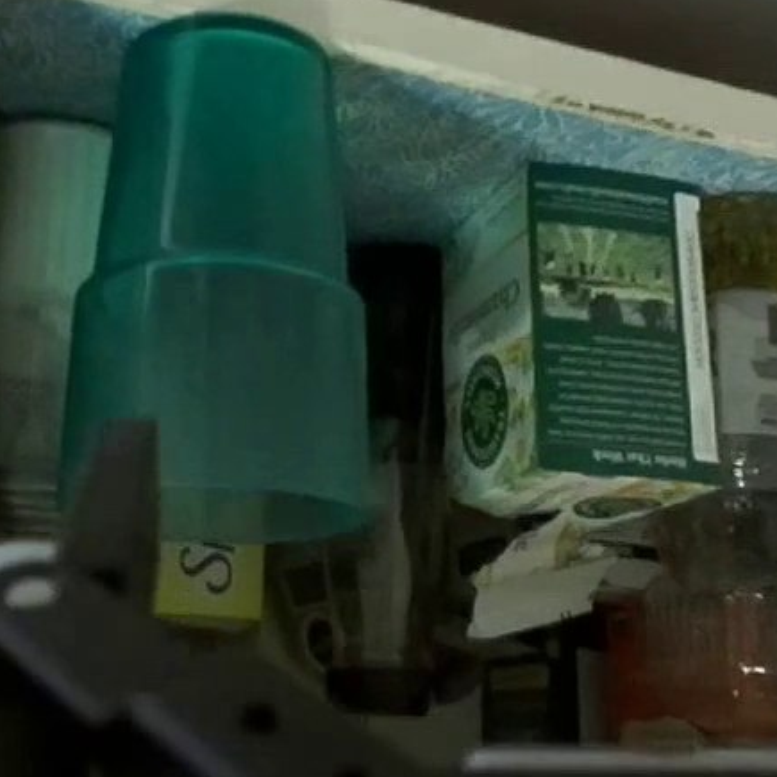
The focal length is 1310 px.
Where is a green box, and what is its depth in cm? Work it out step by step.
Pixel: (576, 288)
Opposite edges: (448, 346), (708, 337)
Size in the image = √((708 - 448)² + (346 - 337)²) = 260 px
Actual size ≈ 9.4 cm
Distance from the camera = focal length × actual size / size in the image = 1310 × 9.4 / 260 = 47.4 cm
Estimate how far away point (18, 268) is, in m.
0.42
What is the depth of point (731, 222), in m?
0.48
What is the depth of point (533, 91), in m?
0.42
